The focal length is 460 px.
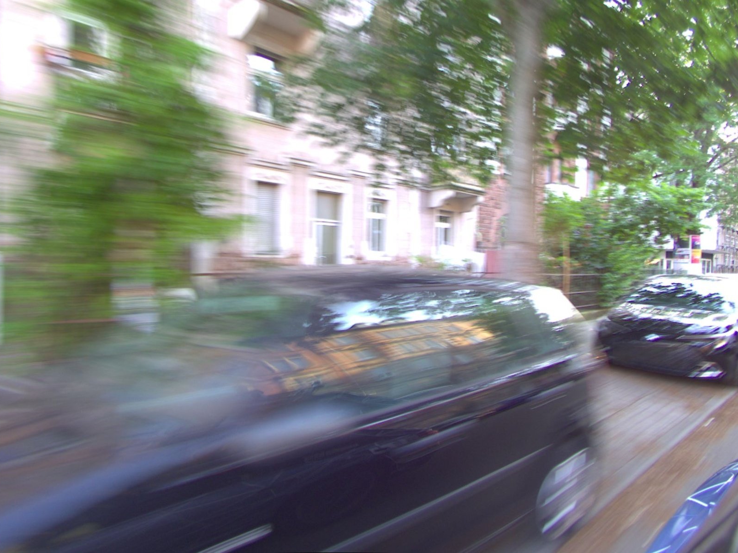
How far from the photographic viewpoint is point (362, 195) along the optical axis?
14802mm

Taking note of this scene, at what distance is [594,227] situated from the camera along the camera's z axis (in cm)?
1541

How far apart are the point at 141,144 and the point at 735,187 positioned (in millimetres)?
29013

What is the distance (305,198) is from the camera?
1325 cm

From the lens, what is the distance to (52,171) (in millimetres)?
3900

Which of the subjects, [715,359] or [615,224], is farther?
[615,224]

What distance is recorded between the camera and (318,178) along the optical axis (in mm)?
13553

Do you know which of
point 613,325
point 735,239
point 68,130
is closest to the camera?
point 68,130

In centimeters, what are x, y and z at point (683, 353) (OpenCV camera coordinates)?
(406, 95, 629)

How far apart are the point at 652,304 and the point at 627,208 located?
9.83 m

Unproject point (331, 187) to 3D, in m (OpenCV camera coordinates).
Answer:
(-1.17, -2.63, 13.94)

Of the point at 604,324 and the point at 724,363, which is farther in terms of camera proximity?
the point at 604,324

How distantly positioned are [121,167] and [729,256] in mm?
66740

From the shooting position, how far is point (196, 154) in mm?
4464

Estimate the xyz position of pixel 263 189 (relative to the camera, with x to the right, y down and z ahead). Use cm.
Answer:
(-295, -232, 1246)

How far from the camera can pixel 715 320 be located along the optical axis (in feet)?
20.8

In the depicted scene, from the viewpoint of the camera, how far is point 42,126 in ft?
11.2

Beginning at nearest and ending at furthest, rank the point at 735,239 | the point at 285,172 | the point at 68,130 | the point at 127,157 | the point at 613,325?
the point at 68,130 → the point at 127,157 → the point at 613,325 → the point at 285,172 → the point at 735,239

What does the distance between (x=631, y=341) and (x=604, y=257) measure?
9509 mm

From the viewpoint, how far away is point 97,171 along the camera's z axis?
4237mm

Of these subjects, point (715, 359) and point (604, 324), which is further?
point (604, 324)

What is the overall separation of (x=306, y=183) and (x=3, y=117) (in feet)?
33.4

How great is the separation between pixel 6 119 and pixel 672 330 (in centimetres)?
753
